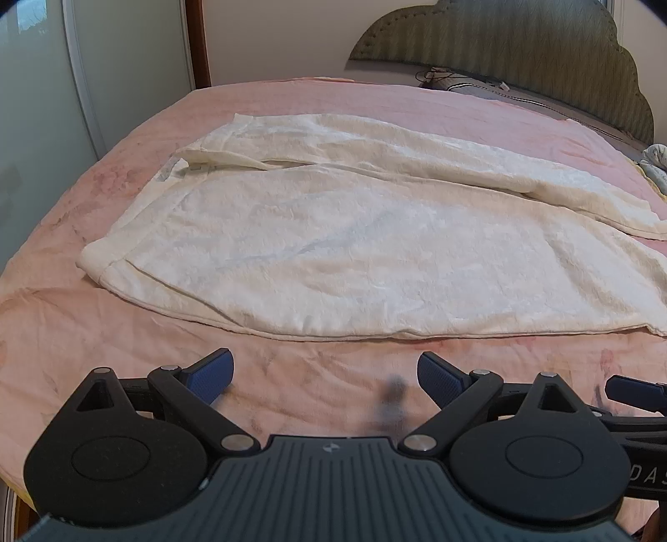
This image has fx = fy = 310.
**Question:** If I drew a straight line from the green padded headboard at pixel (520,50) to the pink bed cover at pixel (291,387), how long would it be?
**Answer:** about 172.8 centimeters

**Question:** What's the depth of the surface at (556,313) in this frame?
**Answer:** about 20.5 centimeters

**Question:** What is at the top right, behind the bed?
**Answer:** A scalloped, striped headboard.

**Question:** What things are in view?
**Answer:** Bed, pink sheet, cream cloth, headboard, cables, glossy panels, black gripper parts.

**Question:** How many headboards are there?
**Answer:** There is one headboard.

